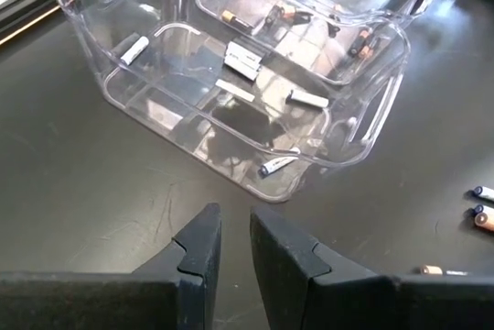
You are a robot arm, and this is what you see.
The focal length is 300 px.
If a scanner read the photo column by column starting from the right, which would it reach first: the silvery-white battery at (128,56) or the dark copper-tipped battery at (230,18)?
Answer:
the dark copper-tipped battery
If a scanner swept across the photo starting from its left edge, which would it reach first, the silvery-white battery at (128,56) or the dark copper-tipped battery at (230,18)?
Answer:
the silvery-white battery
